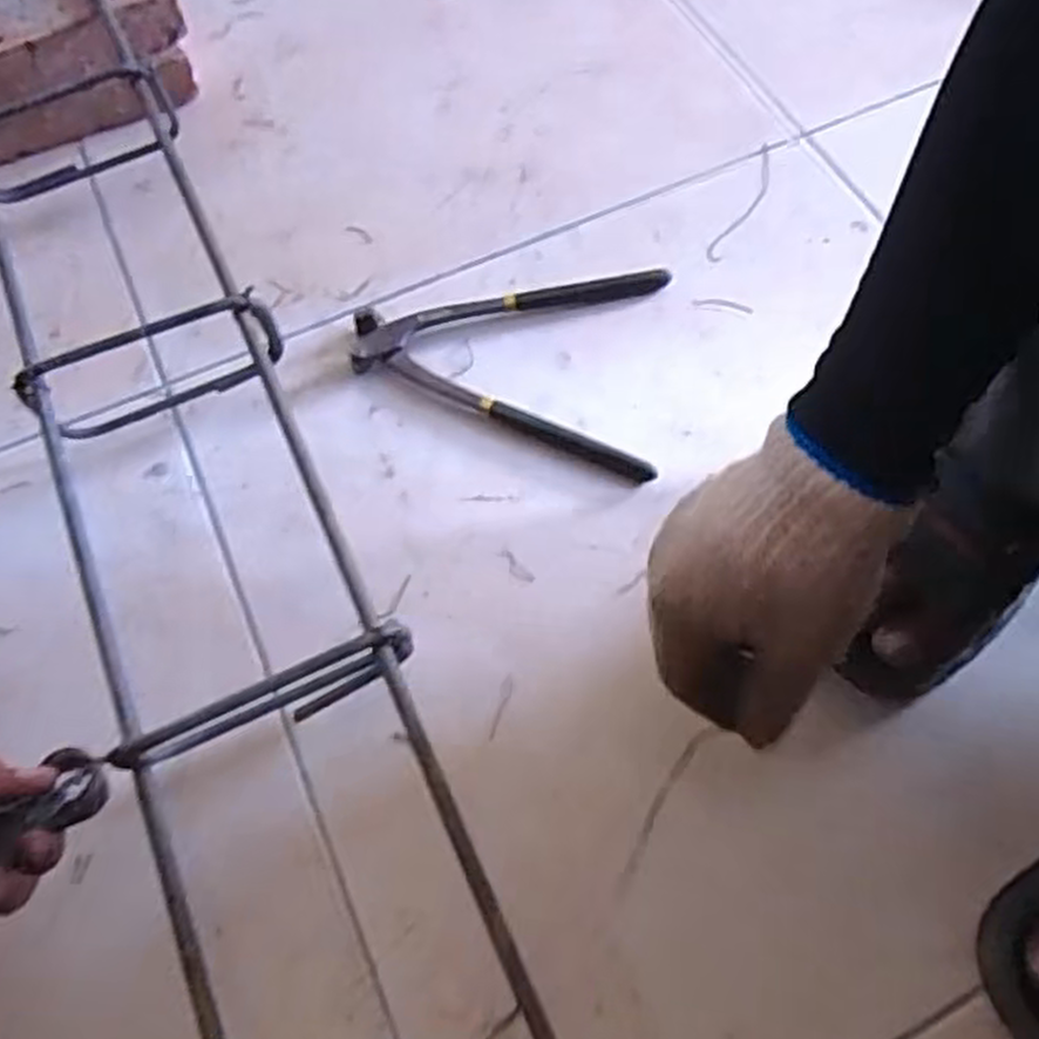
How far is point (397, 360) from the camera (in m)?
0.583
